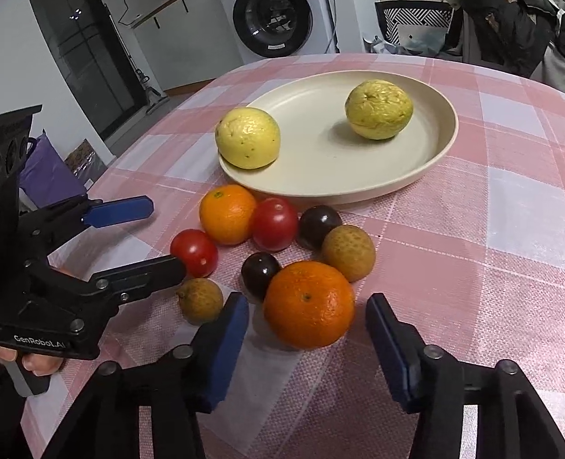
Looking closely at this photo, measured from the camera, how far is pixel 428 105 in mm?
179

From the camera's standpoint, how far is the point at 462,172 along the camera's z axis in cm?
14.6

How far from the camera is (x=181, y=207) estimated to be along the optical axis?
7.96 inches

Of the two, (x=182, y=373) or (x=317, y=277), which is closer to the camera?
(x=182, y=373)

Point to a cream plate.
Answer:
(433, 150)

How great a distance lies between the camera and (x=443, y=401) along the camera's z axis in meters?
0.049

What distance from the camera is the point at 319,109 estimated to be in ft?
0.740

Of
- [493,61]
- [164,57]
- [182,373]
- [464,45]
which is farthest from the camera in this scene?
[164,57]

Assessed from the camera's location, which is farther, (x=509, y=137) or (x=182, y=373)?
(x=509, y=137)

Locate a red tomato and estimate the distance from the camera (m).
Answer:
(194,252), 0.141 m

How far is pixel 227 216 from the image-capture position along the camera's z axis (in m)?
0.146

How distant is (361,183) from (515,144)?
140 millimetres

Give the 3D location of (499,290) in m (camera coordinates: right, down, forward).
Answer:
(0.103, 0.029, 0.096)

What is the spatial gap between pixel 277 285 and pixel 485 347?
9.6 cm

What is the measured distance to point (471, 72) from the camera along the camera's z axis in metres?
0.236

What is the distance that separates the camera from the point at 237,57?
1.409 metres

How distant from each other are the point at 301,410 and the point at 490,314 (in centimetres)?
9.5

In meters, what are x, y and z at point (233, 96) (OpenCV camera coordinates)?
(-0.067, -0.174, 0.323)

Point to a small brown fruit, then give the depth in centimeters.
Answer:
(201, 299), 12.8 centimeters

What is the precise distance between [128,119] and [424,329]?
93.51 inches
